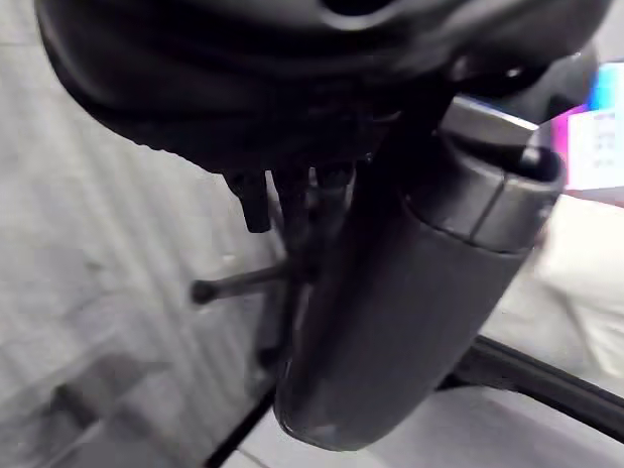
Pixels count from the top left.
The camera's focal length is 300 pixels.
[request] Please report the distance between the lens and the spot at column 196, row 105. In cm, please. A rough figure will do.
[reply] Maybe 6 cm.
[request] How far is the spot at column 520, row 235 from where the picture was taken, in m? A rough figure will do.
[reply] 0.05 m, roughly.
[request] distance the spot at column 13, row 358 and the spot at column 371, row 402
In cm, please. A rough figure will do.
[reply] Just about 77 cm.
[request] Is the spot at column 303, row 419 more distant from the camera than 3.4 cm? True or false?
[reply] True.
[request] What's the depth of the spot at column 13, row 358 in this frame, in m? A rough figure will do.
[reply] It's 0.56 m away.
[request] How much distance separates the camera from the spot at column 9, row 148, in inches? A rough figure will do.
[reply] The camera is 22 in from the spot at column 9, row 148.
